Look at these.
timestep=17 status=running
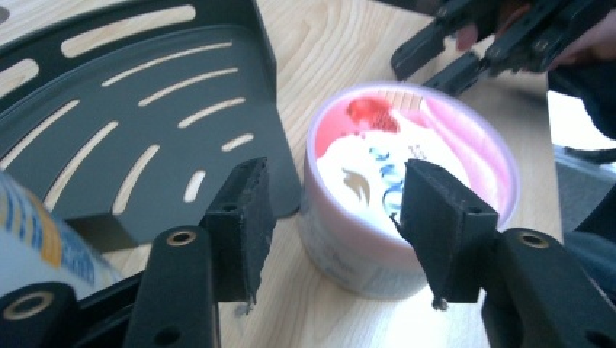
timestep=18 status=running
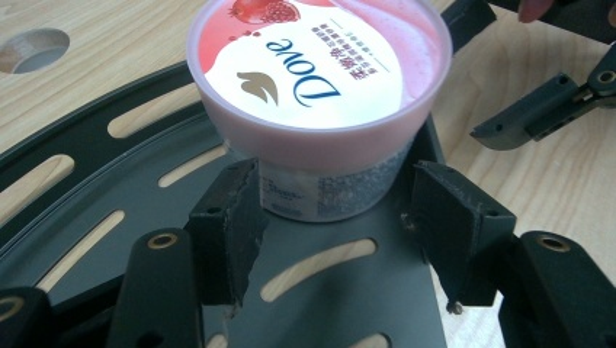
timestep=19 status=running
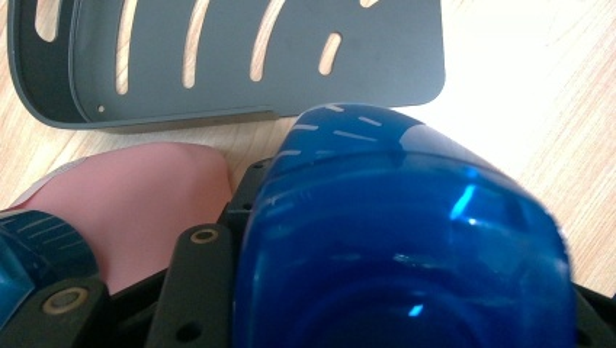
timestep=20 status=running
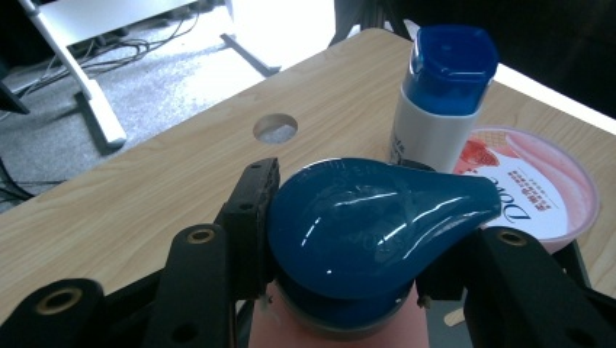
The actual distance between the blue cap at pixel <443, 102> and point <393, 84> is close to 274 mm.
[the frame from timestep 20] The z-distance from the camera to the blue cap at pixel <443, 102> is 132 mm.
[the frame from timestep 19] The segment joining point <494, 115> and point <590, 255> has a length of 108 mm.
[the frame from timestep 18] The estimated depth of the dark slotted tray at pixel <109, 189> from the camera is 163 mm.
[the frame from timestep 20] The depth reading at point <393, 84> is 390 mm.
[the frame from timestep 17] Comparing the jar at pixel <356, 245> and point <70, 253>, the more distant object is the jar at pixel <356, 245>.
